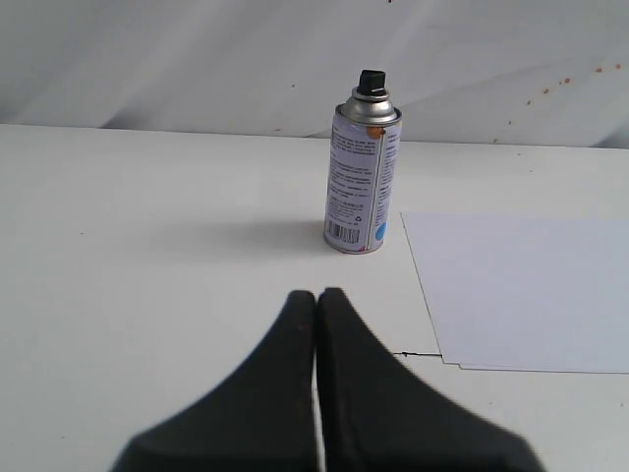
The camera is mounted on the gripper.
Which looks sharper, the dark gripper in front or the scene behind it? The scene behind it
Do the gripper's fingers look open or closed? Closed, or nearly so
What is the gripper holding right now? Nothing visible
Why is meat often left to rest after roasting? Resting helps the meat keep more of its juices when it is cut.
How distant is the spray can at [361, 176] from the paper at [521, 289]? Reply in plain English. The spray can at [361, 176] lies at a distance from the paper at [521, 289] of about 6.8 inches.
